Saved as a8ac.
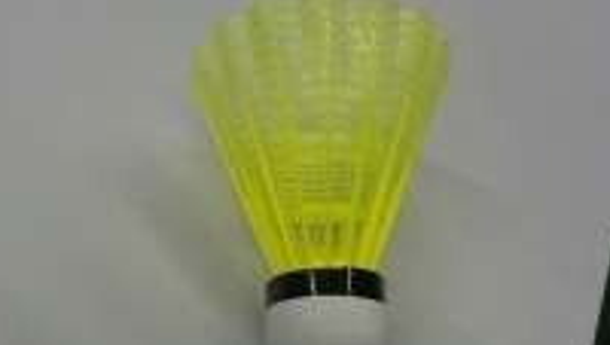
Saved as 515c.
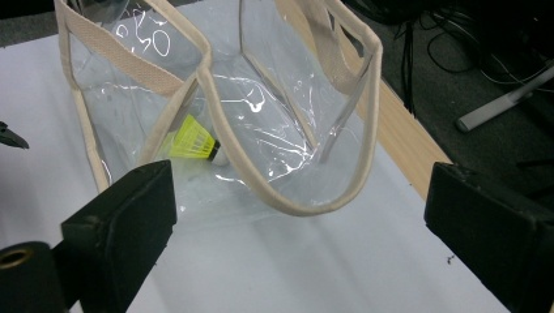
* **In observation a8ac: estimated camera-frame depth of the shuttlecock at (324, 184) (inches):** 5.7
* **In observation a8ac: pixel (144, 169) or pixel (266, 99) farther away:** pixel (144, 169)
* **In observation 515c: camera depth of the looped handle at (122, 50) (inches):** 7.9
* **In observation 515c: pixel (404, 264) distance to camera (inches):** 12.5
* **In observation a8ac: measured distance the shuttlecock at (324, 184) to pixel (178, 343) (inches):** 2.0
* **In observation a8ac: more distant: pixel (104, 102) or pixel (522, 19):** pixel (522, 19)
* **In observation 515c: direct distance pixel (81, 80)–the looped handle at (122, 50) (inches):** 7.4
